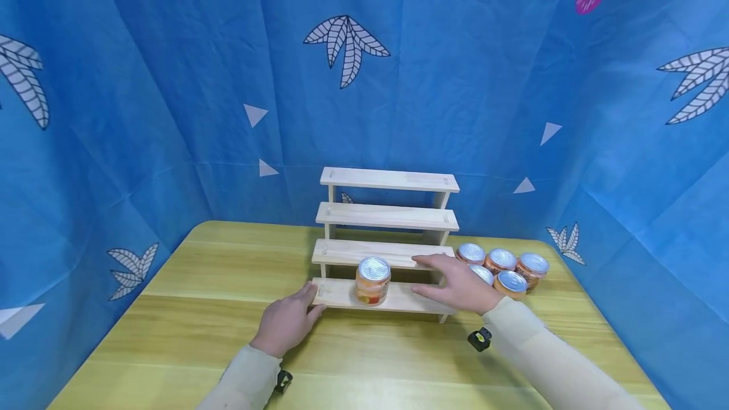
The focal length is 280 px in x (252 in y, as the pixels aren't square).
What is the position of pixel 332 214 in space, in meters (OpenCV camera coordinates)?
(-0.063, 0.023, 0.584)

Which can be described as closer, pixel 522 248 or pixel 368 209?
pixel 368 209

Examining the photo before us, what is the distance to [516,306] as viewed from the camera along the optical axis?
0.413 m

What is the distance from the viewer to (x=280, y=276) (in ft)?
2.122

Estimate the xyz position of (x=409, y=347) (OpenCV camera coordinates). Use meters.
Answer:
(0.091, 0.301, 0.526)

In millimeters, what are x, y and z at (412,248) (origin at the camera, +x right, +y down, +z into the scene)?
(105, 103, 583)

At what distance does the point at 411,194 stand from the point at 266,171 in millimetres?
368

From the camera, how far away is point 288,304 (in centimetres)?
48.0

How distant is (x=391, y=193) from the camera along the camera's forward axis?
0.706m

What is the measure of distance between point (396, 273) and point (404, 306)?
13.91 inches

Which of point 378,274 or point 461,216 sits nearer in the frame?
point 378,274

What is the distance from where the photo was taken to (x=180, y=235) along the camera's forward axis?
71.6 centimetres

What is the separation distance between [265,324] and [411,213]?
360mm

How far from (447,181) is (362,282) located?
0.997 feet

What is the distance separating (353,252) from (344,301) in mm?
108

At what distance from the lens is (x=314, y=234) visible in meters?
0.767

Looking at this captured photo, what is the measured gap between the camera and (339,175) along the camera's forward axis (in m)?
0.606

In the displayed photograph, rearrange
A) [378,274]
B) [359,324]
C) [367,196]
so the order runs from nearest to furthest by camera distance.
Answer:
1. [378,274]
2. [359,324]
3. [367,196]

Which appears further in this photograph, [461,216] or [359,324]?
[461,216]

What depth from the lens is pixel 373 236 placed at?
76.4 cm

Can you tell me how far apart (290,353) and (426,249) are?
33.9cm

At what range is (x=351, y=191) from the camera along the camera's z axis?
71.4cm

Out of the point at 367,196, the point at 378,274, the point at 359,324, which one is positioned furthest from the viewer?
the point at 367,196
